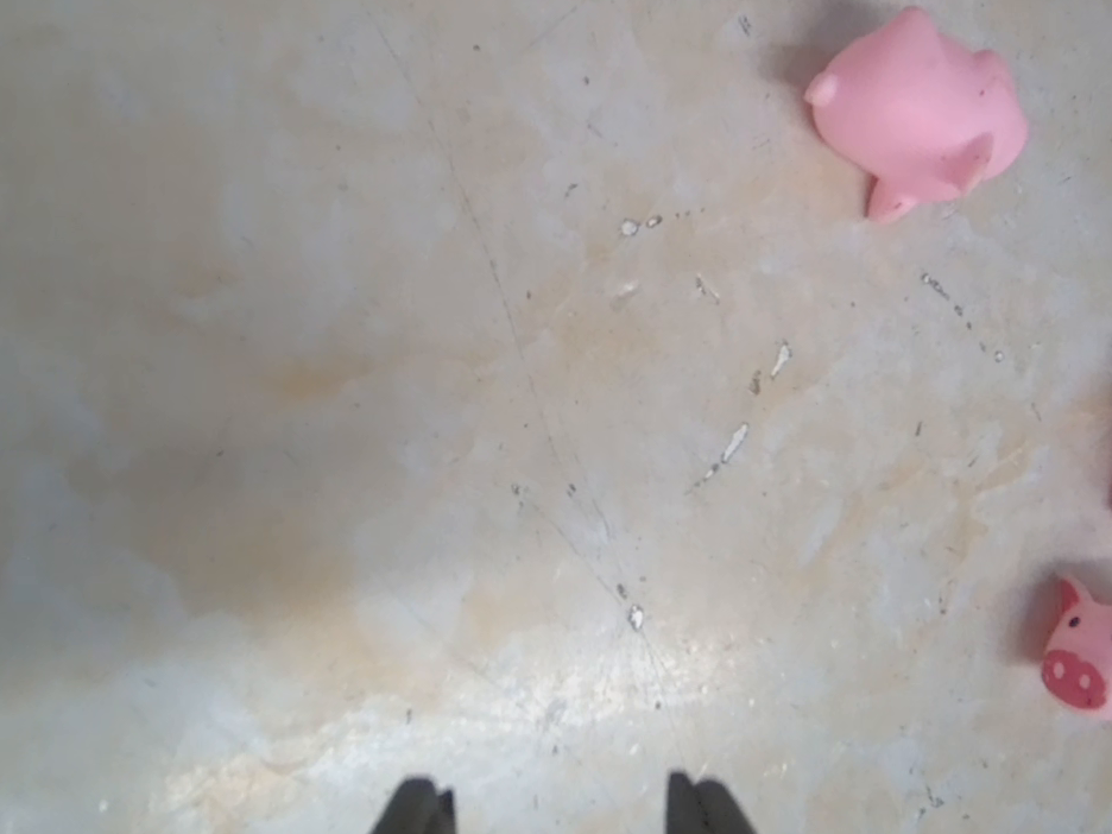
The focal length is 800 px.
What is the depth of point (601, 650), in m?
0.170
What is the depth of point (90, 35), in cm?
13.1
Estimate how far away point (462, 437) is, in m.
0.157
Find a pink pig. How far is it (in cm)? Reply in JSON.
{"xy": [910, 102], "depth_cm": 16.3}
